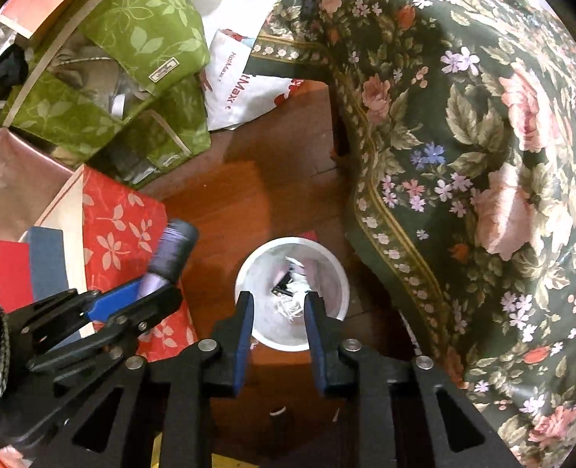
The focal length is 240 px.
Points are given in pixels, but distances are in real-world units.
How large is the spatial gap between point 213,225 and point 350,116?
49.6 cm

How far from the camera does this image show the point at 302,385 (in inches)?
20.03

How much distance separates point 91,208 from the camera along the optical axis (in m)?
0.375

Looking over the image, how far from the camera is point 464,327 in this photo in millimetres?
140

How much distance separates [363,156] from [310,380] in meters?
0.517

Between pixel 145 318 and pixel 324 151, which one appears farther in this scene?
pixel 324 151

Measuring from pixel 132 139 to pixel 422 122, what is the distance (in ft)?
2.254

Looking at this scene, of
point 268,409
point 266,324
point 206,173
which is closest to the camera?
point 266,324

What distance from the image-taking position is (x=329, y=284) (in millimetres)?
441

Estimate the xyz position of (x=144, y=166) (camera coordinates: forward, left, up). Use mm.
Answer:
(668, 467, 228)

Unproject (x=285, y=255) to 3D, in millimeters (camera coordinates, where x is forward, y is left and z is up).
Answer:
(459, 4, -40)

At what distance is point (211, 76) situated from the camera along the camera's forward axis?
1.848 feet

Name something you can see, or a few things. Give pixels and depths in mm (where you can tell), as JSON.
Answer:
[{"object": "dark floral cover", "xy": [477, 159]}, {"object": "white plastic bag", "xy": [240, 93], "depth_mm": 596}, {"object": "red leaf-patterned box", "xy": [127, 233], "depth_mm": 468}, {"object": "small white trash bin", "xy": [337, 283], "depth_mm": 378}]

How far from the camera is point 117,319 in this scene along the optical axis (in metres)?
0.095

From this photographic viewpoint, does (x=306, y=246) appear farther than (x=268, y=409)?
No

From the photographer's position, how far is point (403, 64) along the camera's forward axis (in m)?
0.135

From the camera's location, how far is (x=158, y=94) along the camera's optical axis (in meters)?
0.364

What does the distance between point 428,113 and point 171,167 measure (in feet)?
2.504
